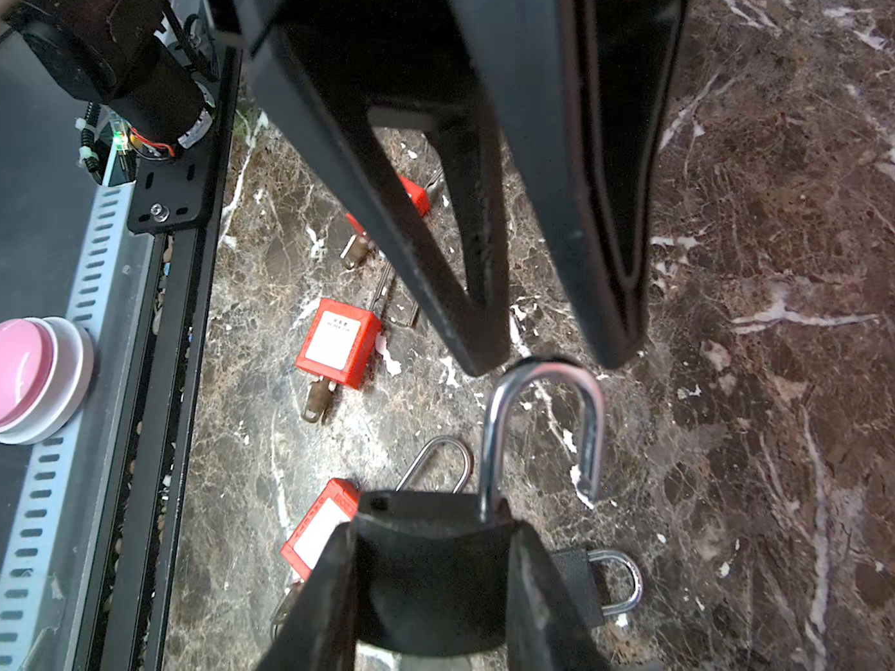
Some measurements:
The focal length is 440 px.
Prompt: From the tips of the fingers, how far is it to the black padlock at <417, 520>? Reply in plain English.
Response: About 1.1 centimeters straight-line.

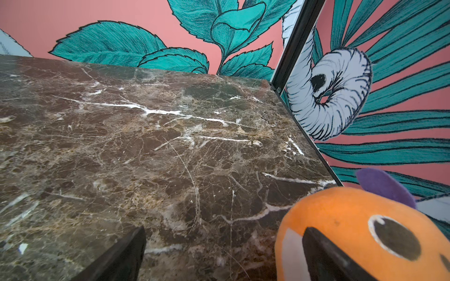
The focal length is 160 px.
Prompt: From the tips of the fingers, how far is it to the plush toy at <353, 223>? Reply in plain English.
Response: About 8.6 centimeters straight-line.

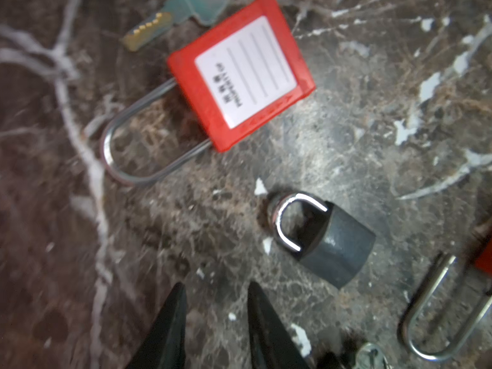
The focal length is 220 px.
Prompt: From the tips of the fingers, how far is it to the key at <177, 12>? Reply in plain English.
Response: About 11.5 centimeters straight-line.

